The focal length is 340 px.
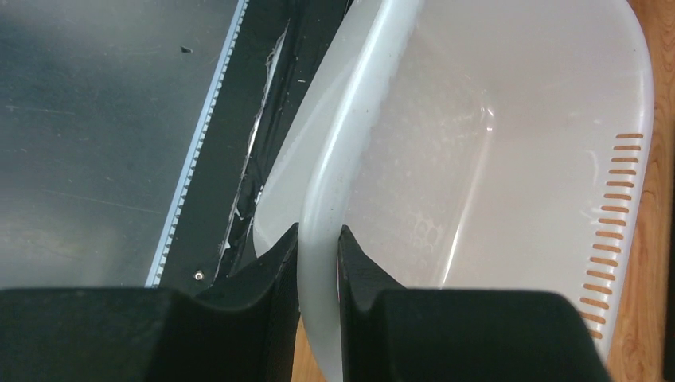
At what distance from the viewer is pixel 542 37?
31.1 centimetres

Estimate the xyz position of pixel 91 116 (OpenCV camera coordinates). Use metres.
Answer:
(-0.274, -0.082, 0.383)

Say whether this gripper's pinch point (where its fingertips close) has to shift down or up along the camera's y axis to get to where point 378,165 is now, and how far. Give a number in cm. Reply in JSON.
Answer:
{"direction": "up", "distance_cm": 4.0}

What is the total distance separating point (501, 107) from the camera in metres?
0.355

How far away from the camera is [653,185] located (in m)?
0.406

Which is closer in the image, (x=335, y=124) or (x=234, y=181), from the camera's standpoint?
(x=335, y=124)

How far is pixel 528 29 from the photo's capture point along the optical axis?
30.8 cm

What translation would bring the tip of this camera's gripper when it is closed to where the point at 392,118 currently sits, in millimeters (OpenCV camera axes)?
(57, -82, 150)

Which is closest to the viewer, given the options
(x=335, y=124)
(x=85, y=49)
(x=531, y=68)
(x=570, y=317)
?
(x=570, y=317)

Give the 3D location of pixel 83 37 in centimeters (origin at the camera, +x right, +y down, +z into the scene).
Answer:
(-29.5, -17.9, 40.0)

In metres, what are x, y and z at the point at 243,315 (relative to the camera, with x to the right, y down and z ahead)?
(-0.014, 0.019, 0.051)

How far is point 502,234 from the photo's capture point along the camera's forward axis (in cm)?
32.9

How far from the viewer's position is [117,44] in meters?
0.400

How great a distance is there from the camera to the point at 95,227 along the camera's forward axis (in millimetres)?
363

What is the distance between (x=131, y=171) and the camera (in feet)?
1.230

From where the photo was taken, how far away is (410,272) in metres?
0.308

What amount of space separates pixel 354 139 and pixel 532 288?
26.0 cm

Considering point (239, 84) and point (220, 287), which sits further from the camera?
point (239, 84)

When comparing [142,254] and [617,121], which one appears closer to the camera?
[617,121]

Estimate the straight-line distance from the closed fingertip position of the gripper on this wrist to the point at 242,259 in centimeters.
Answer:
24.3

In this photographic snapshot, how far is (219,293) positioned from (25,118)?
17.78 inches

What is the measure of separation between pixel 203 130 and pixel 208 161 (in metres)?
0.037

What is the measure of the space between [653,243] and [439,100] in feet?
1.039

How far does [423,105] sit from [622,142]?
173 millimetres

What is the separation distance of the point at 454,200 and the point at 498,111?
0.109 metres

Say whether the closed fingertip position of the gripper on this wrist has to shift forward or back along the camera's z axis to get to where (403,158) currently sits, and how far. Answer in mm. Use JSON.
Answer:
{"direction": "forward", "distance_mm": 157}

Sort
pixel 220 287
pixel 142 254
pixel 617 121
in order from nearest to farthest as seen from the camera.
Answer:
pixel 220 287, pixel 617 121, pixel 142 254
